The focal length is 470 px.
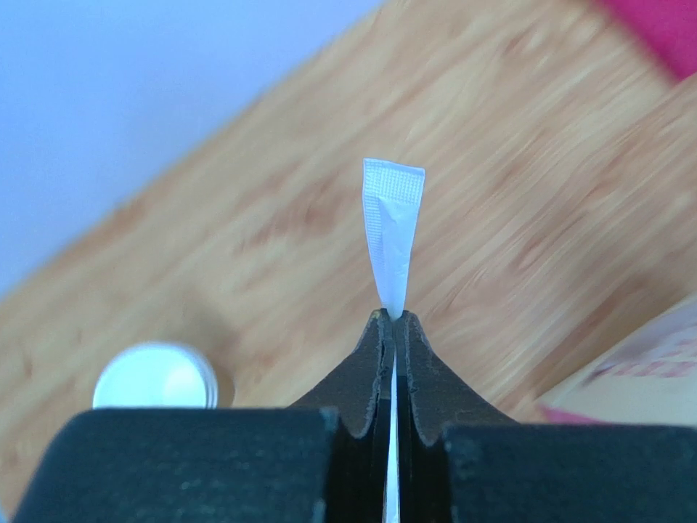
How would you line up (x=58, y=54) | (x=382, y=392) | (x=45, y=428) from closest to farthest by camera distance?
1. (x=382, y=392)
2. (x=58, y=54)
3. (x=45, y=428)

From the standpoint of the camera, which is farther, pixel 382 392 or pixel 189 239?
pixel 189 239

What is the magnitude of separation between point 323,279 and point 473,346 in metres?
0.173

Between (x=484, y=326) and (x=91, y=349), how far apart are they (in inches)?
16.37

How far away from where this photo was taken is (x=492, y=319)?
1.578ft

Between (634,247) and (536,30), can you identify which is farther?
(536,30)

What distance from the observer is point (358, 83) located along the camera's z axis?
21.73 inches

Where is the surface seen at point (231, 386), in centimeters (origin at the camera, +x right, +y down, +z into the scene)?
(-11.5, 12.4, 48.2)

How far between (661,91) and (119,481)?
2.105ft

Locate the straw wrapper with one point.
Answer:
(393, 234)

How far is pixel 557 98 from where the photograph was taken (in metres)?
0.520

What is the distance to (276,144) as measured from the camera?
0.548 m

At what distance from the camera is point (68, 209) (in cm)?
51.4

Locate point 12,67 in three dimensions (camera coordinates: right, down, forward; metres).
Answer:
(-0.239, -0.139, 0.363)

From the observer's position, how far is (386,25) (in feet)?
1.847

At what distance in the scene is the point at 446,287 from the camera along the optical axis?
0.493 meters

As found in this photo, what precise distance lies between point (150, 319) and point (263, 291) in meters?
0.124

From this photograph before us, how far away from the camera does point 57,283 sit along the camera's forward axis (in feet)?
1.789
